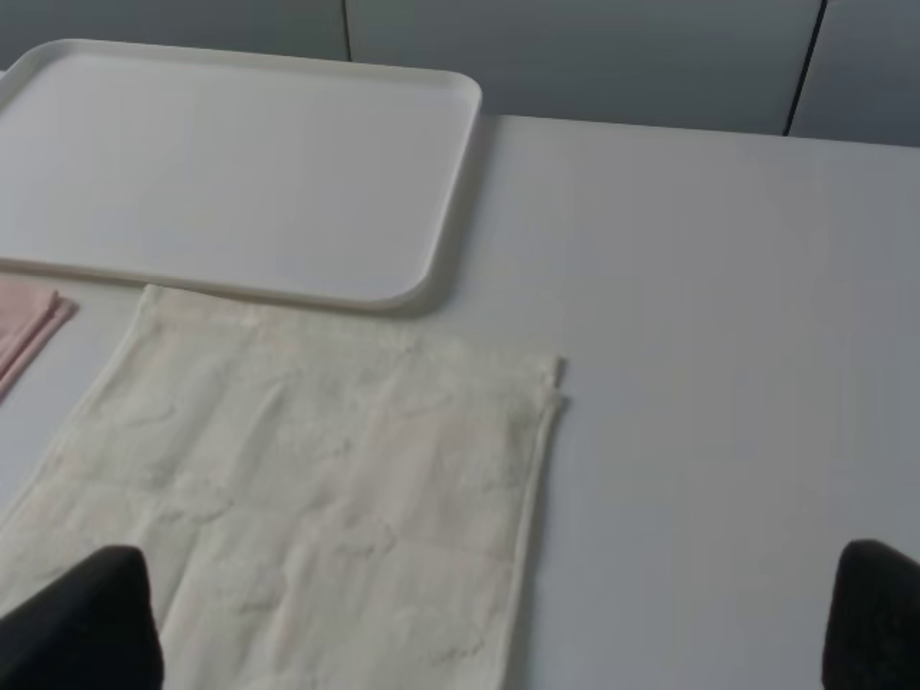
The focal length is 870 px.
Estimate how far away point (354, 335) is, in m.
0.51
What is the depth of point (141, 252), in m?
0.57
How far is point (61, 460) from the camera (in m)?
0.45
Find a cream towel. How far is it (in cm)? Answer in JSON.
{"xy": [318, 490], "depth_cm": 43.6}
